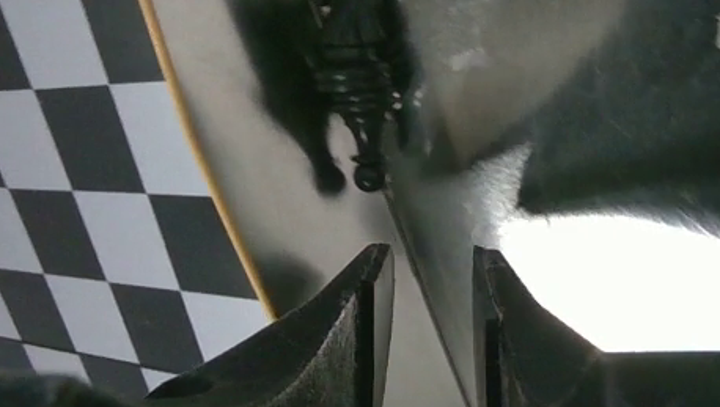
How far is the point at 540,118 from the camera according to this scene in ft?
0.476

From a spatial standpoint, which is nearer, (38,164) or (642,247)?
(642,247)

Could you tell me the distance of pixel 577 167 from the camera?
0.475 ft

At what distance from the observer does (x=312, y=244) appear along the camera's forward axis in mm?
154

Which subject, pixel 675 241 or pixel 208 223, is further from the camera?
pixel 208 223

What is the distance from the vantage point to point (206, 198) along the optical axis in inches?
7.42

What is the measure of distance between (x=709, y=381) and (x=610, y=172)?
116mm

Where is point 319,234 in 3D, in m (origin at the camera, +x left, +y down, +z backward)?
(0.008, 0.007, -0.156)

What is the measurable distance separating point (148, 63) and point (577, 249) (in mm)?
115

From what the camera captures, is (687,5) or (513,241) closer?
(687,5)

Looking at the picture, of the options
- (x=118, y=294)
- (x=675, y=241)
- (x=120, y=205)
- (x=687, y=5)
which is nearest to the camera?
(x=687, y=5)

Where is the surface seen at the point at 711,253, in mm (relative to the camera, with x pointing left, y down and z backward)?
(-75, 11, -136)

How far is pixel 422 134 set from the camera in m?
0.163

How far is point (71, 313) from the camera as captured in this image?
249mm

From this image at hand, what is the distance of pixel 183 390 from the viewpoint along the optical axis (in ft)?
0.266

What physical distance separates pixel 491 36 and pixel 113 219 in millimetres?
128

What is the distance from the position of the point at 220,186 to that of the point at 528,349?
0.071 meters

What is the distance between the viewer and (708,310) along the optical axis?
142 mm

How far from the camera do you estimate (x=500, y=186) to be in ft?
0.516

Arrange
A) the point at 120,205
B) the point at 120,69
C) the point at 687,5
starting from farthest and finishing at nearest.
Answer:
the point at 120,205, the point at 120,69, the point at 687,5

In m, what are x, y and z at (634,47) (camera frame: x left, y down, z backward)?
(-0.054, -0.031, -0.127)

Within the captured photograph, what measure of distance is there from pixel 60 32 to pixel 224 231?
0.067 meters

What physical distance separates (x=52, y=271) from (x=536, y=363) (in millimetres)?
202
